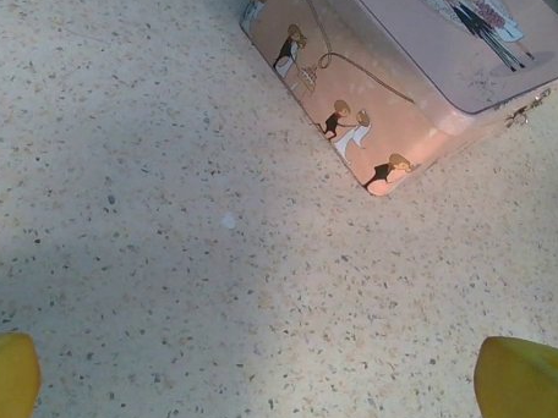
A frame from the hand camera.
- camera range to the pink picture box located at (431,29): 30 centimetres
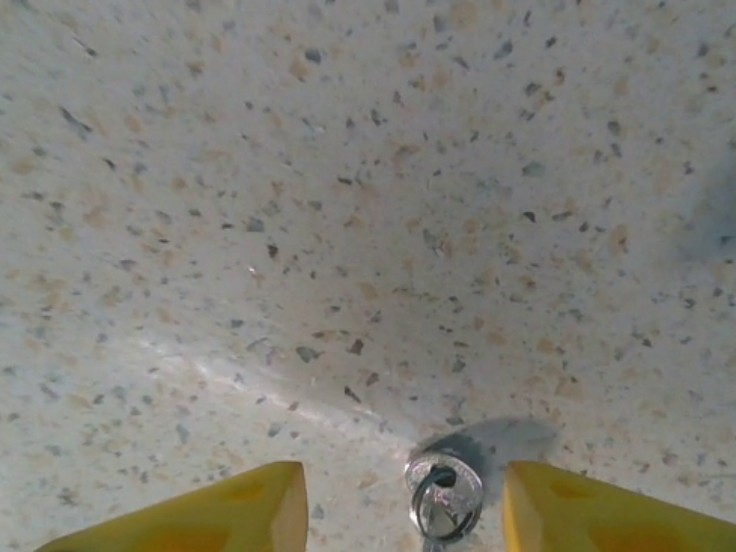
- camera range to the speckled tabletop located at (363,131): 10 centimetres
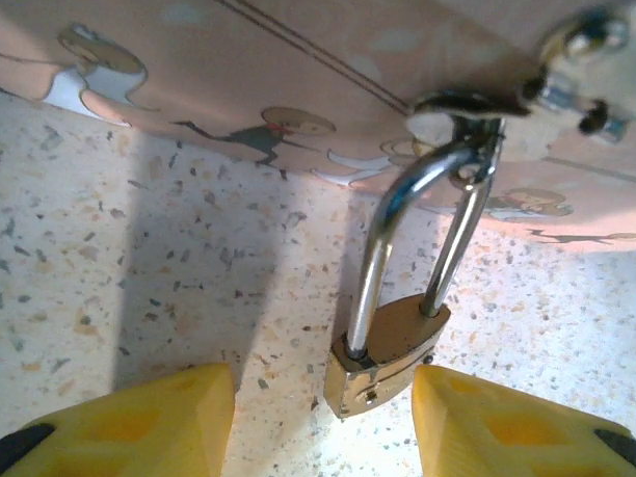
- camera range to the small brass padlock located at (386,353): 9 centimetres
